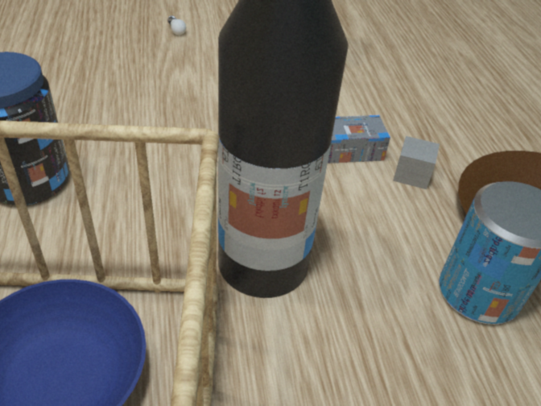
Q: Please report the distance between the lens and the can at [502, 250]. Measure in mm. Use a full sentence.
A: As far as I can tell, the can at [502, 250] is 438 mm from the camera.
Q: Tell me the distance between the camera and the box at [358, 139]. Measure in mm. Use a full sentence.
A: As far as I can tell, the box at [358, 139] is 630 mm from the camera.
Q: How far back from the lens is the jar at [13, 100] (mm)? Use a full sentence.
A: From the lens, the jar at [13, 100] is about 484 mm away.
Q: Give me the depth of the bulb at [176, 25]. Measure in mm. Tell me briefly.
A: The bulb at [176, 25] is at a depth of 836 mm.
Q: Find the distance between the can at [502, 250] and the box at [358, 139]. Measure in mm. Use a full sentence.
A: The distance of the can at [502, 250] from the box at [358, 139] is about 235 mm.
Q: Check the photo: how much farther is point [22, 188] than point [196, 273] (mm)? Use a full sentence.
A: Taking point [196, 273] as the reference, point [22, 188] is farther away by 256 mm.
